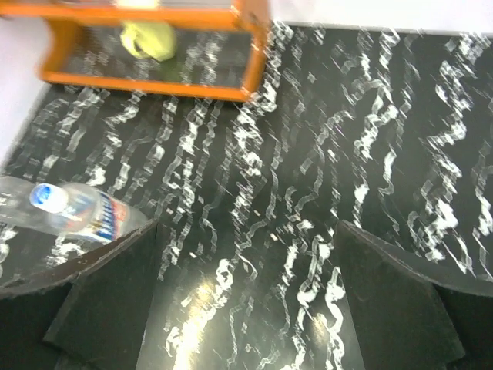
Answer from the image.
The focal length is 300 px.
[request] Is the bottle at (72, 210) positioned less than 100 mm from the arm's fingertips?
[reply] no
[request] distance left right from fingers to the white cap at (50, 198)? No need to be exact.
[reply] left by 228 mm
